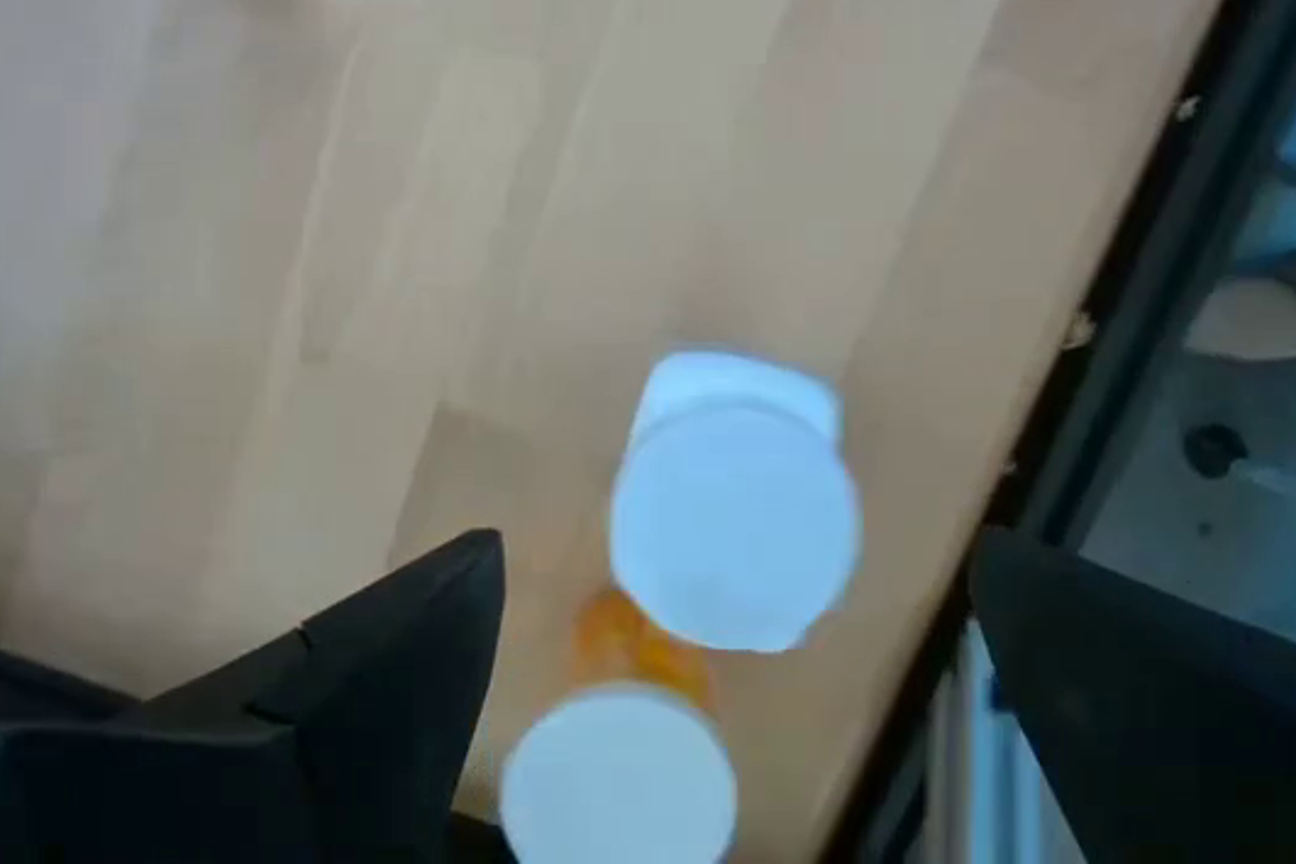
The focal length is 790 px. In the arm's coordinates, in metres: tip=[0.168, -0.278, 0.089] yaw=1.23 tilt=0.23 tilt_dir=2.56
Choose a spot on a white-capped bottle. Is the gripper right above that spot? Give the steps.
White-capped bottle: pixel (735, 528)
Going straight down, the gripper lands at: (716, 544)
Error right in the image ≈ 0.003 m
Error up in the image ≈ 0.002 m
Image right, in the arm's axes = (cos(yaw), sin(yaw)) = (cos(1.23), sin(1.23)) = (0.334, 0.942)
Image up, in the arm's axes = (-sin(yaw), cos(yaw)) = (-0.942, 0.334)
Move = error right * image right + error up * image up = 0.003 * (0.334, 0.942) + 0.002 * (-0.942, 0.334) = (-0.001, 0.003) m
Target = tip + move = (0.168, -0.278) + (-0.001, 0.003) = (0.167, -0.275) m
Length of the move = sqrt((-0.001)^2 + 0.003^2) = 0.003 m
Lined up (within 0.02 m)? 0.003 < 0.02, so yes
